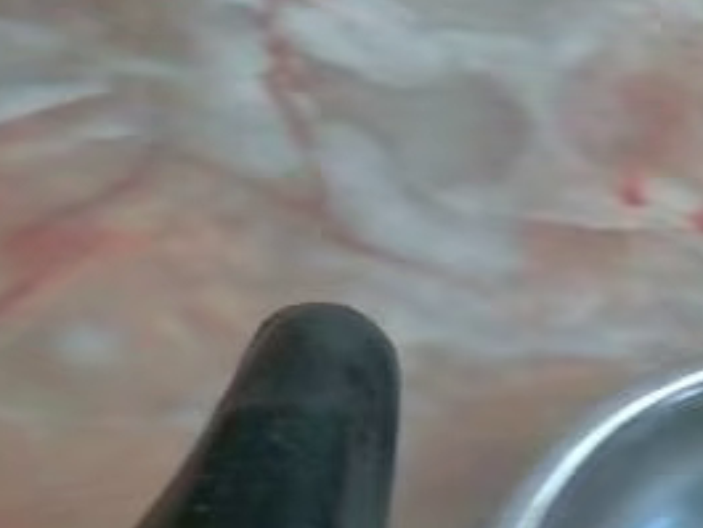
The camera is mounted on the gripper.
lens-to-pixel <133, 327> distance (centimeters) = 22.2
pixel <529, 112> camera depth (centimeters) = 32.3
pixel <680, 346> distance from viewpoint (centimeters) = 25.0
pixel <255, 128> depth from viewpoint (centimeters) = 28.6
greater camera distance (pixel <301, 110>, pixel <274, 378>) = pixel <301, 110>
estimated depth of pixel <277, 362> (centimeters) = 9.3
